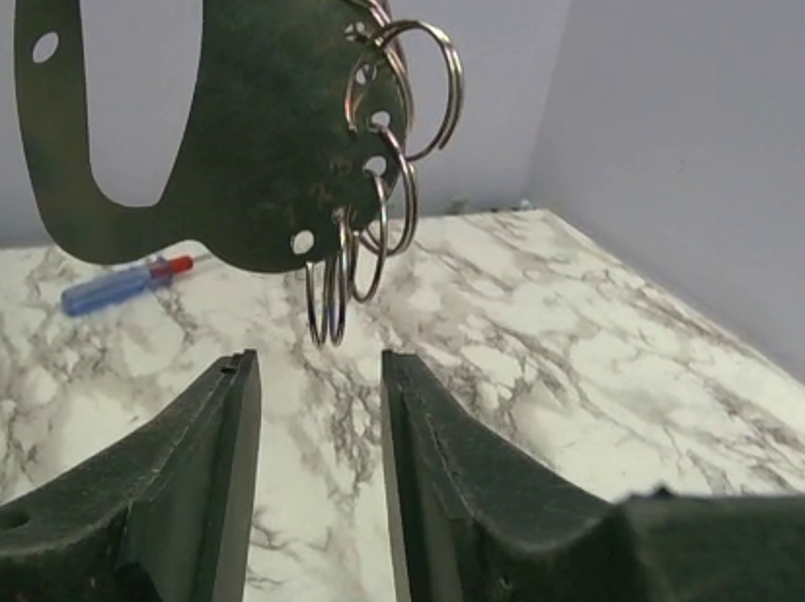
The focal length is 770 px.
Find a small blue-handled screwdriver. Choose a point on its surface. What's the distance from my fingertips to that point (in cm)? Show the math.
Where the fingertips would meet: pixel (317, 374), depth: about 14.9 cm
Small blue-handled screwdriver: pixel (127, 283), depth: about 64.3 cm
Forward = object depth - fingertip depth = 64.3 - 14.9 = 49.4 cm
Right of the fingertips: about -17.9 cm
Down from the fingertips: about -1.2 cm
Straight-line distance = sqrt(forward^2 + right^2 + down^2) = sqrt(49.4^2 + (-17.9)^2 + (-1.2)^2) = 52.6 cm
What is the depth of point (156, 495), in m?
0.081
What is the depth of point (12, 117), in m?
0.695
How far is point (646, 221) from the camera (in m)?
0.811
